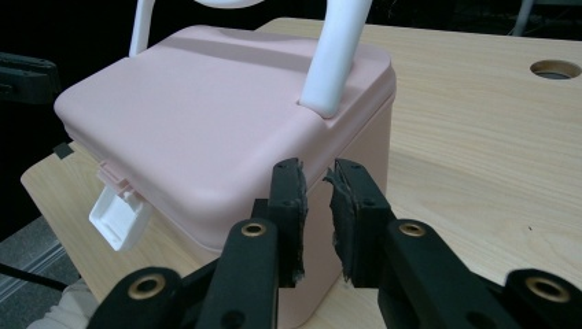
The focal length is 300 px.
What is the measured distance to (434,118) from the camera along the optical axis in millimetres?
348

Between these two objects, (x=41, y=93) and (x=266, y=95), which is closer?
(x=266, y=95)

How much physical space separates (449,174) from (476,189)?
27 mm

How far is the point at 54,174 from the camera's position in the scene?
0.420 metres

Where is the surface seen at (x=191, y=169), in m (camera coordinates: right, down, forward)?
(-0.038, 0.002, 0.113)

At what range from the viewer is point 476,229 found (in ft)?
0.795

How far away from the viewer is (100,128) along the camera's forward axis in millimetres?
175

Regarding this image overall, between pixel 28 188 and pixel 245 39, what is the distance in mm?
397

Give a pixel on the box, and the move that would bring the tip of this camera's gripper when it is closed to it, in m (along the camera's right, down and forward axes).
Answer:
[206,117], offset (-0.052, -0.031, 0.042)

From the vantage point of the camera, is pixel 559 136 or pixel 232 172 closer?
pixel 232 172

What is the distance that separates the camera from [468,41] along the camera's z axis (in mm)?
460

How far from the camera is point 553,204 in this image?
0.245 metres

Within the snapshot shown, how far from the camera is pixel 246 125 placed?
13.6cm

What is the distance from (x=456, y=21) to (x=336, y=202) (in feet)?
7.302

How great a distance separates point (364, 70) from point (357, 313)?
16.8 centimetres

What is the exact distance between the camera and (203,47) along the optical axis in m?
0.227

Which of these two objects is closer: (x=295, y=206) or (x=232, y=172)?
(x=295, y=206)

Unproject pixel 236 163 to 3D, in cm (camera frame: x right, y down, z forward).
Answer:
(-2.0, 0.0, 10.9)
